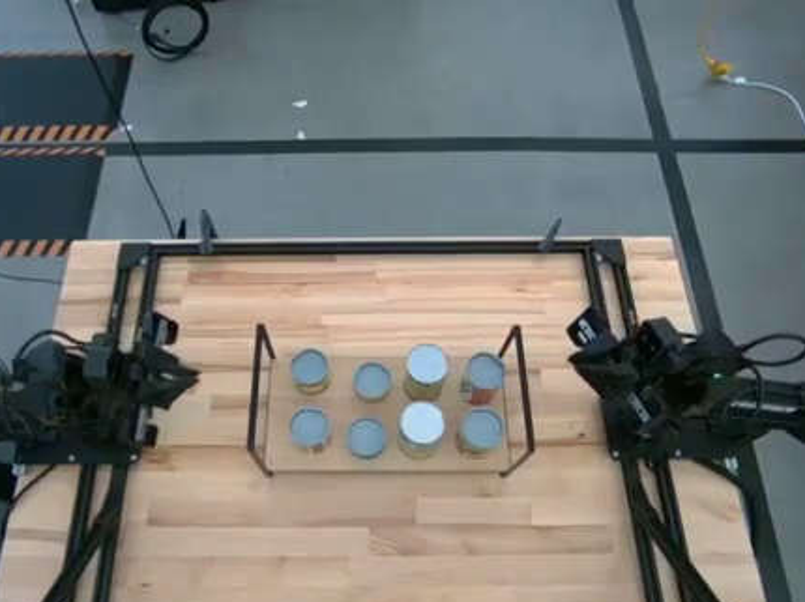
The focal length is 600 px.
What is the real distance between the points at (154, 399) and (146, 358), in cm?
5.6
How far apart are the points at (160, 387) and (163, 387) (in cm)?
0.5
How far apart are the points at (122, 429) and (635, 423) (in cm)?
65.7
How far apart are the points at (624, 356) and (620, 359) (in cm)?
1.6
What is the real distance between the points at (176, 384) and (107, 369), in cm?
8.7
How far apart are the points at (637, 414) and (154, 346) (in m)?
0.64
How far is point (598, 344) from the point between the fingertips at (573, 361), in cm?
5.7
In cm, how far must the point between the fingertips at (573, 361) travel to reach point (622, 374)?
6.4
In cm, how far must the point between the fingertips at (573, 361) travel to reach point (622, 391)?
7.6
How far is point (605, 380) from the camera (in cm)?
76.9
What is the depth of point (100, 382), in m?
0.76
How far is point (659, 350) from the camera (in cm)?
75.2
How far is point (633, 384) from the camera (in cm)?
74.8
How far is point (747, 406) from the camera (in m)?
0.87
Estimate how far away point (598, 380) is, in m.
0.76
